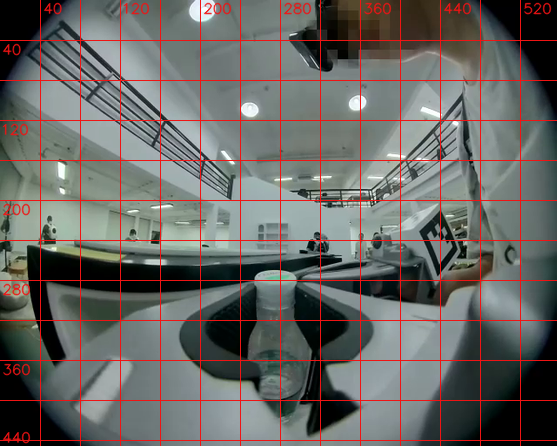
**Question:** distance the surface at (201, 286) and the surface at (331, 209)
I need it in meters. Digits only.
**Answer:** 4.43

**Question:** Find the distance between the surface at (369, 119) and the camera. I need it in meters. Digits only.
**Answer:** 3.64

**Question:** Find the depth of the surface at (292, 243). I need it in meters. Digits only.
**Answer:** 3.91

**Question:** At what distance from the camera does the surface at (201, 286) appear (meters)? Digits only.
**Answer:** 0.10

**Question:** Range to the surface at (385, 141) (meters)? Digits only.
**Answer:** 4.22

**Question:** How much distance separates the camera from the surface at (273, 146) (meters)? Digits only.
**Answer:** 5.84

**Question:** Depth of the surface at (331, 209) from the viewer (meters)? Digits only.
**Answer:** 4.08

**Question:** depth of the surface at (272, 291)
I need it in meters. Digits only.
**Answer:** 0.10

